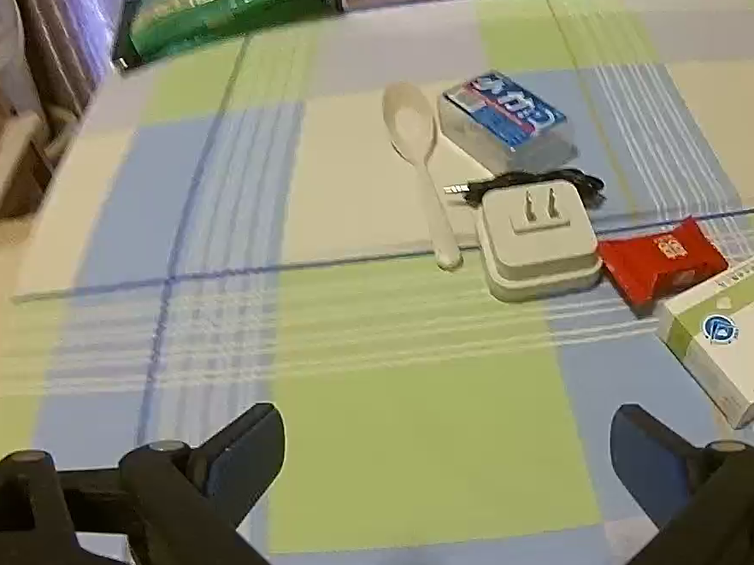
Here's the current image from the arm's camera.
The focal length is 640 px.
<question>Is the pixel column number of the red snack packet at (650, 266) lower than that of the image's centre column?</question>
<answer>no</answer>
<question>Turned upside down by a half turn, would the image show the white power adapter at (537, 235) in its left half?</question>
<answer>yes</answer>
